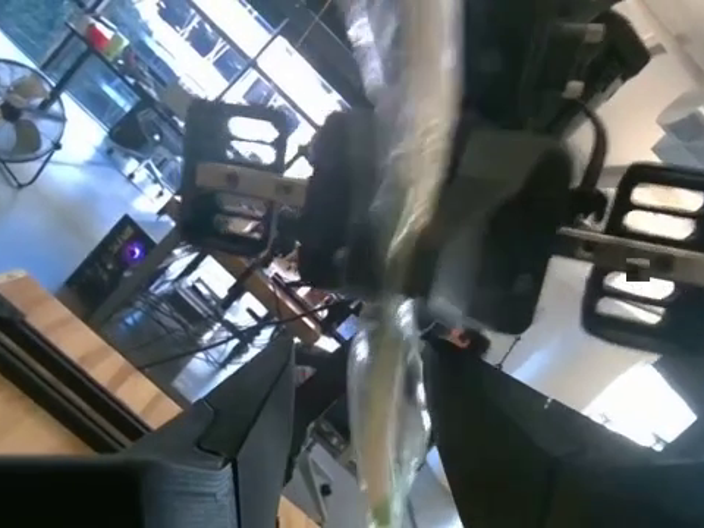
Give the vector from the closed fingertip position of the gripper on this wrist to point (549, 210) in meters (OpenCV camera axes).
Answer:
(0.052, -0.035, 0.029)

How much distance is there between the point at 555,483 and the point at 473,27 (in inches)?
5.88

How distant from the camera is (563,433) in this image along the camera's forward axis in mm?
65

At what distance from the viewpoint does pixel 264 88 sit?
4147 mm

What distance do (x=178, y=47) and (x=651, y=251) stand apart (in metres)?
4.507

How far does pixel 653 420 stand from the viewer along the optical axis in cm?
402.0

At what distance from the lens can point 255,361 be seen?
8.9 cm

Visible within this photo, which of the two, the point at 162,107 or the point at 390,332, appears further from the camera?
the point at 162,107

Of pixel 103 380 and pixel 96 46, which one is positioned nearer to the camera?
pixel 103 380

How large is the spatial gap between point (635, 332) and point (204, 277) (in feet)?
9.829

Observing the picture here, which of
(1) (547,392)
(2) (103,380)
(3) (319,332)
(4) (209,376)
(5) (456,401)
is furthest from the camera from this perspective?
(1) (547,392)

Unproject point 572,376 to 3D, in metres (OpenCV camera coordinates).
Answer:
(1.995, 1.020, 4.399)

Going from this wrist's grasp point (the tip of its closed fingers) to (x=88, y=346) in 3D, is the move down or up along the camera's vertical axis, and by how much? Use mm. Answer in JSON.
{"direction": "down", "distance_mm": 98}

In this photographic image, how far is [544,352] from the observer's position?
455.9 centimetres

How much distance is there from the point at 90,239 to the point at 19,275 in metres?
2.465

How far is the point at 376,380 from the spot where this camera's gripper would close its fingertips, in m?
0.007

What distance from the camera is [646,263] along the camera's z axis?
152 millimetres

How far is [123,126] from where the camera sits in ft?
12.823

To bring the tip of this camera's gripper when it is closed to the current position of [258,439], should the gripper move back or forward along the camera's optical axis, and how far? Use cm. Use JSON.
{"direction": "back", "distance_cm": 4.4}

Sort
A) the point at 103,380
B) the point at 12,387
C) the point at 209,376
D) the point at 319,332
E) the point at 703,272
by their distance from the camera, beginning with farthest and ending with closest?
the point at 209,376 → the point at 319,332 → the point at 103,380 → the point at 12,387 → the point at 703,272

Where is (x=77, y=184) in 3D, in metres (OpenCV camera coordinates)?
(-1.988, -0.577, 3.307)

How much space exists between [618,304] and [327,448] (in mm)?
2300

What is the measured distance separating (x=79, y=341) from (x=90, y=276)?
1809mm

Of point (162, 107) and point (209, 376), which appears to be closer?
point (209, 376)

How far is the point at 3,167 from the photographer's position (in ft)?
8.812

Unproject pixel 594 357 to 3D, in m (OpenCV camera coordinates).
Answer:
(2.185, 0.843, 4.390)

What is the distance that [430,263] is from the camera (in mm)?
96
